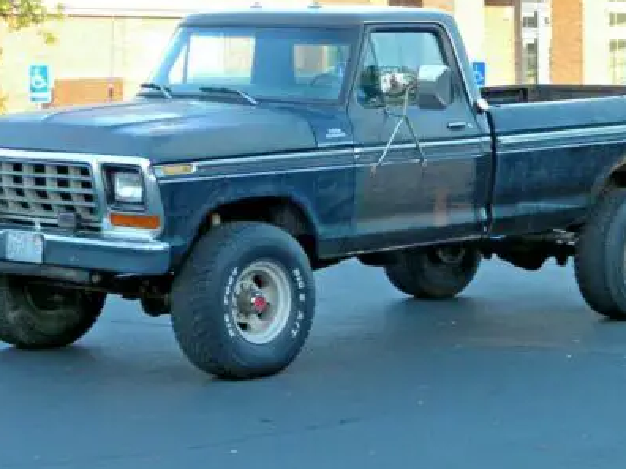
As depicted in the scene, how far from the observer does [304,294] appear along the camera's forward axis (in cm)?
1224

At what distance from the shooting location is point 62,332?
13.4 m

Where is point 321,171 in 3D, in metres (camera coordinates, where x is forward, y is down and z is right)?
(12.48, -0.39, 0.05)

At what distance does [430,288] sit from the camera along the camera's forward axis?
617 inches

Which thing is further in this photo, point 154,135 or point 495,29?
point 495,29

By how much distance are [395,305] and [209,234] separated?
12.3ft

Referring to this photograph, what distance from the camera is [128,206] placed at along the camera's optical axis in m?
11.7

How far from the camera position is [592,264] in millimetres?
14119

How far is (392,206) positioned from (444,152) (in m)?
0.54

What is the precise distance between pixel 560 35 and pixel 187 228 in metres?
32.3

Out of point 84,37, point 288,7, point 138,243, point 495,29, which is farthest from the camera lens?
point 495,29

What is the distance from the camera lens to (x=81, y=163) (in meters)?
11.8

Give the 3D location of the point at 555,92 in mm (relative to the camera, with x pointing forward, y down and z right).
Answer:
(16294, -1156, 1972)

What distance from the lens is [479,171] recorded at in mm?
13398

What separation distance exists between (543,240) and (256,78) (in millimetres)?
2582

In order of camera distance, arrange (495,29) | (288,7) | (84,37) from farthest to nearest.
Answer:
1. (495,29)
2. (84,37)
3. (288,7)

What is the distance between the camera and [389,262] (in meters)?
13.9

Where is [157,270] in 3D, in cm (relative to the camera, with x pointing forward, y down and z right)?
(1161, 21, -90)

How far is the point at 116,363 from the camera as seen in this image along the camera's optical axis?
12.7 metres

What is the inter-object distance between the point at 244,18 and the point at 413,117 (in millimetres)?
1408

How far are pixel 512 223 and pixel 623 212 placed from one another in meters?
1.02

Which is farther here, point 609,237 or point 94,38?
point 94,38

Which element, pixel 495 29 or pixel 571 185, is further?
pixel 495 29
